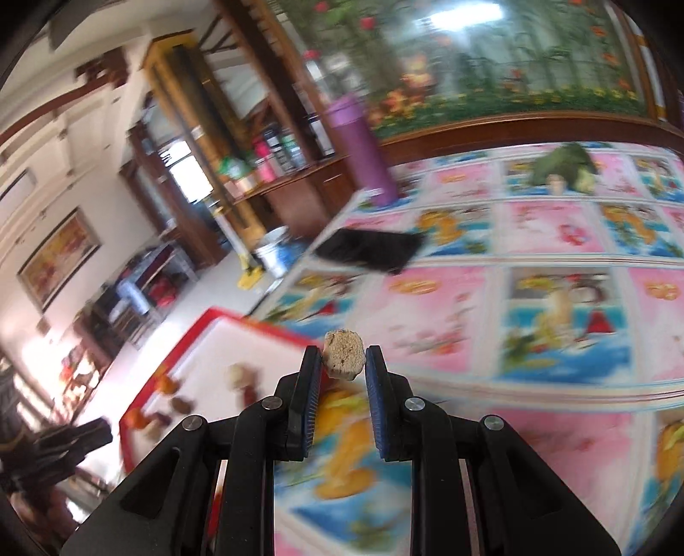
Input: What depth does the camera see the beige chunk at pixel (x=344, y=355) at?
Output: 12.2 centimeters
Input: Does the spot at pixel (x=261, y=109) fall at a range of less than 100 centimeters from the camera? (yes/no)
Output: no
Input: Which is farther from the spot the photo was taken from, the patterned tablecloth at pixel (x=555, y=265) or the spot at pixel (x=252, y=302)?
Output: the spot at pixel (x=252, y=302)
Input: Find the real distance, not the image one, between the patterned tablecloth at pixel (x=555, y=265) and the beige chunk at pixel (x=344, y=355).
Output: 23.5 centimeters
